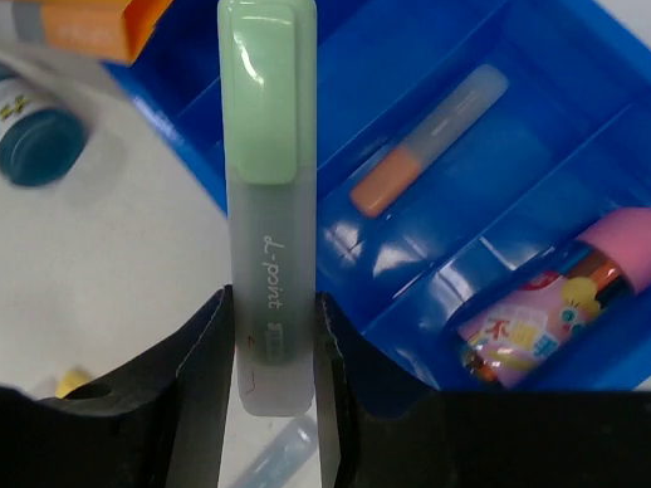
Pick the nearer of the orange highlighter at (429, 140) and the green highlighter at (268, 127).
The green highlighter is nearer the lens.

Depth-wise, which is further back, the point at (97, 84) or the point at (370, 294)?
The point at (97, 84) is further away.

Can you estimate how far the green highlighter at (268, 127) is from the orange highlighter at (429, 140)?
Approximately 20.4 cm.

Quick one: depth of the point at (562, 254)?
28.2 cm, roughly.

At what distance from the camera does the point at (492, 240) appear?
Around 31.1 cm.

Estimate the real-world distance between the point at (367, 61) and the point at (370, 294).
Around 15.6 cm.

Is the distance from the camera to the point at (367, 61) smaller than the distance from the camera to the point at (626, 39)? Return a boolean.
false

